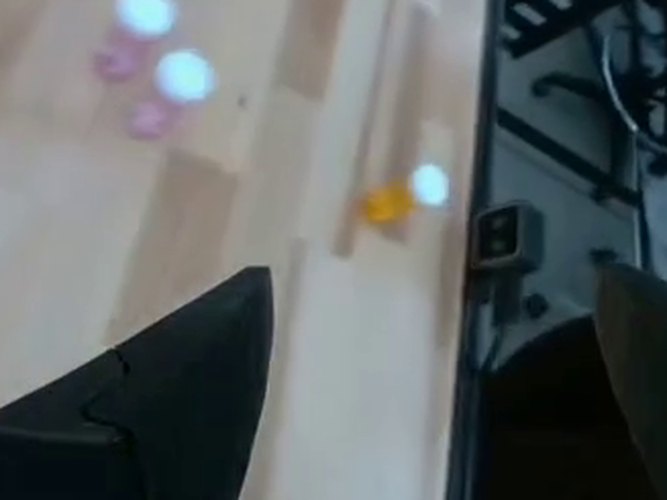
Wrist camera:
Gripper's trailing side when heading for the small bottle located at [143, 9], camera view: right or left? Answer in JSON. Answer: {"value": "right"}
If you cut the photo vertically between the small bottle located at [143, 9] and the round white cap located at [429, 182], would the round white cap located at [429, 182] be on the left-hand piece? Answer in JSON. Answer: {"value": "no"}
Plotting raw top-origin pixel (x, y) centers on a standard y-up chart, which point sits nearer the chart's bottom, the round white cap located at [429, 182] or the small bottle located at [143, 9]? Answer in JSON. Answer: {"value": "the small bottle"}
